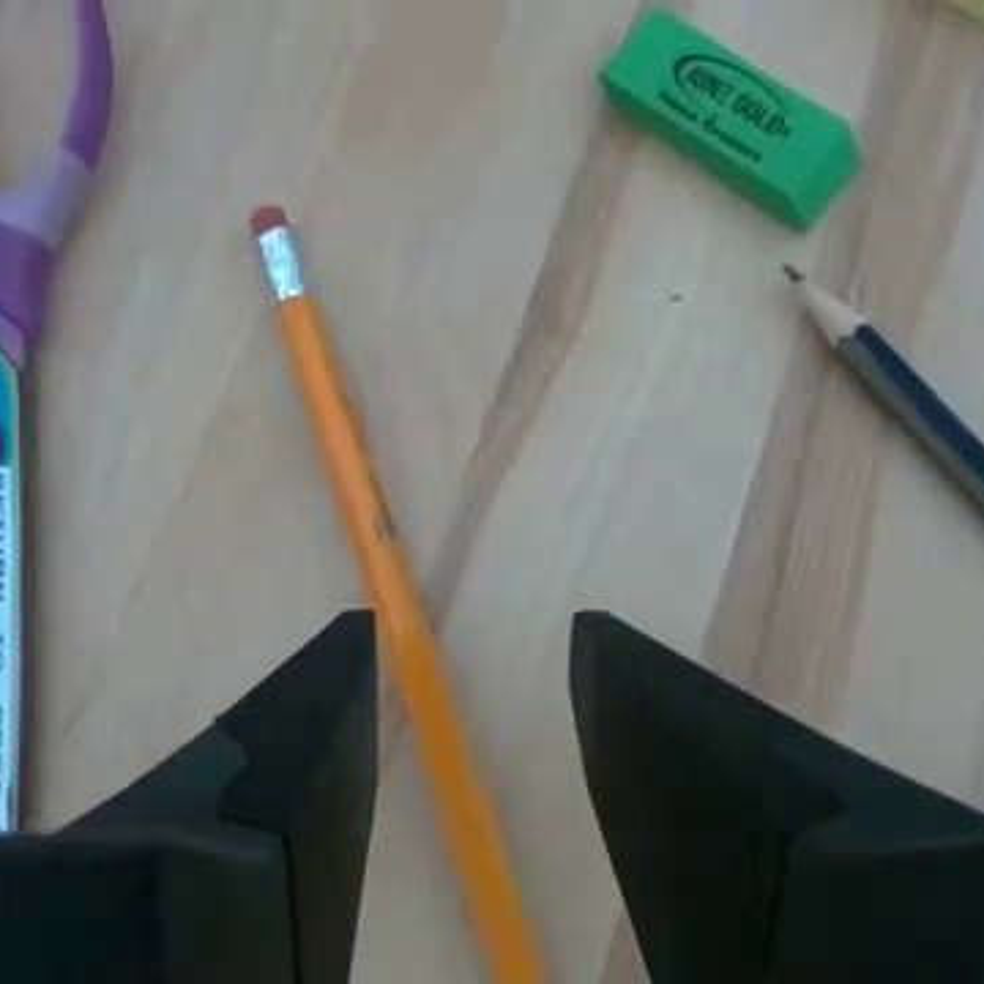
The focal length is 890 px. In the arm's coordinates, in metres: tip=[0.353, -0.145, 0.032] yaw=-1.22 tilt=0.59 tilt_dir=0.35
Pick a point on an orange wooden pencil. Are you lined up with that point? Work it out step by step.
Orange wooden pencil: pixel (378, 558)
Spot straight below the gripper: (459, 670)
Offset right in the picture: about -0.012 m
Offset up in the picture: about 0.018 m
Picture right, in the arm's axes = (cos(yaw), sin(yaw)) = (cos(-1.22), sin(-1.22)) = (0.344, -0.939)
Picture up, in the arm's axes = (-sin(yaw), cos(yaw)) = (0.939, 0.344)
Move = offset right * picture right + offset up * picture up = -0.012 * (0.344, -0.939) + 0.018 * (0.939, 0.344) = (0.013, 0.017) m
Goal = tip + move = (0.353, -0.145) + (0.013, 0.017) = (0.366, -0.128) m
Length of the move = sqrt(0.013^2 + 0.017^2) = 0.021 m
Lined up (within 0.02 m)? 0.021 >= 0.02, so no
